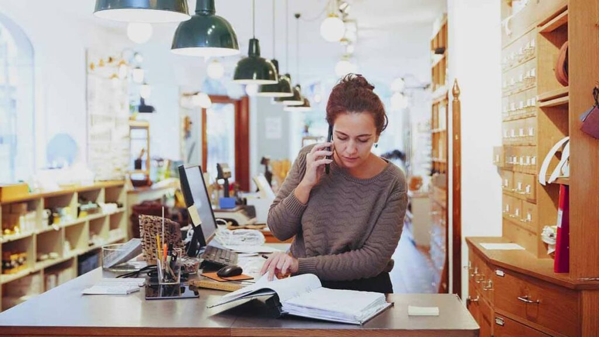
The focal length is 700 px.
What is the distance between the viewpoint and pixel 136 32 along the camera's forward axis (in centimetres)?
608

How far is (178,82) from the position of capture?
492 inches

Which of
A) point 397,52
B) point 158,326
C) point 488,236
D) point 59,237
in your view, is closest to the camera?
point 158,326

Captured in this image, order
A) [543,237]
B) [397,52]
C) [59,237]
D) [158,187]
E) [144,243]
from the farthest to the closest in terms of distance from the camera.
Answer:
1. [397,52]
2. [158,187]
3. [59,237]
4. [543,237]
5. [144,243]

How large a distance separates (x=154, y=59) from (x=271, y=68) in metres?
7.69

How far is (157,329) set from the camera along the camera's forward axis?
212 cm

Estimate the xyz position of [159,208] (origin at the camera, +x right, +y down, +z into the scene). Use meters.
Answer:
(-1.72, 0.49, 8.67)

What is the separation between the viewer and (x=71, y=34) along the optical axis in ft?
27.1

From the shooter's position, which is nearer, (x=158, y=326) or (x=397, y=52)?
(x=158, y=326)

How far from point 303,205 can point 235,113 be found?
14.5m

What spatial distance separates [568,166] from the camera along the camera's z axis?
11.4 ft

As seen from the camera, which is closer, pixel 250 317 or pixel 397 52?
pixel 250 317

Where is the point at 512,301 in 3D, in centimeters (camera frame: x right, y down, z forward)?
(111, 70, 369)

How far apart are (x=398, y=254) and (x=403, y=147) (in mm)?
7031

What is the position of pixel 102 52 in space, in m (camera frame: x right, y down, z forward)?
(-2.56, -1.50, 9.14)

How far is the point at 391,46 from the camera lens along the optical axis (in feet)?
38.0

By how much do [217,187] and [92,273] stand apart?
421 cm

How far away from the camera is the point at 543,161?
3.87 metres

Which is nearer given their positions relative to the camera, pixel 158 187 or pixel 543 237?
pixel 543 237

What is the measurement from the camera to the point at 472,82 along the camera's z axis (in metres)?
5.25

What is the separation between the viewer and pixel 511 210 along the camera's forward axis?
4.56m

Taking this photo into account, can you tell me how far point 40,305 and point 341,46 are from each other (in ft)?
31.7

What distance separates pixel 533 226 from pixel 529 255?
0.17m
